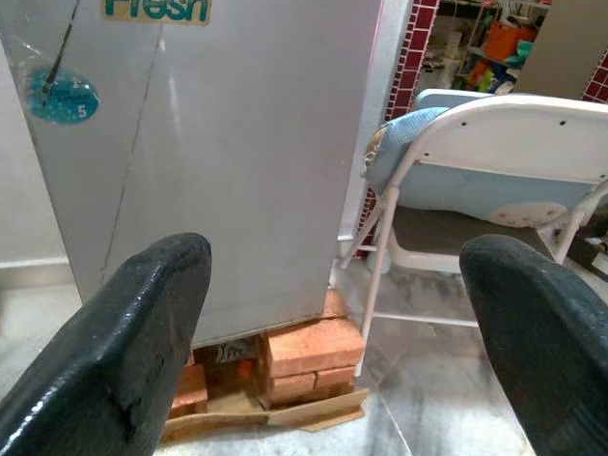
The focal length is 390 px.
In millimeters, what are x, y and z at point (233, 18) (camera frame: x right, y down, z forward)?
(-84, -248, 463)

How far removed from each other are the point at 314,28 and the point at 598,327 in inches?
20.67

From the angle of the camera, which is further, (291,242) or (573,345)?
(291,242)

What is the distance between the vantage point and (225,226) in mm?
635

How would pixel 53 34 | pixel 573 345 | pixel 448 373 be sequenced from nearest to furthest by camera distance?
pixel 573 345 → pixel 53 34 → pixel 448 373

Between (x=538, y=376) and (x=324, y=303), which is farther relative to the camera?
(x=324, y=303)

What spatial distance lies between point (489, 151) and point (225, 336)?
2.010 feet

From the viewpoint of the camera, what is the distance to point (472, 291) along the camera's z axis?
96 mm

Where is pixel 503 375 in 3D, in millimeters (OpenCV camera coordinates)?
(42, 31, 83)

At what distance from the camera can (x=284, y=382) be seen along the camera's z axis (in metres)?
0.84

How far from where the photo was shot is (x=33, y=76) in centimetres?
42.6

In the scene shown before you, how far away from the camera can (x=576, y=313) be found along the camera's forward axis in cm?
6.3

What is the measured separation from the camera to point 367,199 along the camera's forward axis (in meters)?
1.27

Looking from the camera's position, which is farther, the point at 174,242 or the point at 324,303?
the point at 324,303

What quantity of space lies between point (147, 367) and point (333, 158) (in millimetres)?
597

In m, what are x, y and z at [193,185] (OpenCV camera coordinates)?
(-0.160, -0.062, 0.569)

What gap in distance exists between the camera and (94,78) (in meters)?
0.45

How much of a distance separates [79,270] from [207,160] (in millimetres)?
253

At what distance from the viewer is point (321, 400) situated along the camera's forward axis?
0.92 m

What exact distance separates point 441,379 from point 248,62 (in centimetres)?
92.2

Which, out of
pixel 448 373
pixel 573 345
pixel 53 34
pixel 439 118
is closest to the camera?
pixel 573 345

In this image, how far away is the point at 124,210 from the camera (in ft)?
1.81

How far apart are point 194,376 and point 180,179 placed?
52.1 centimetres
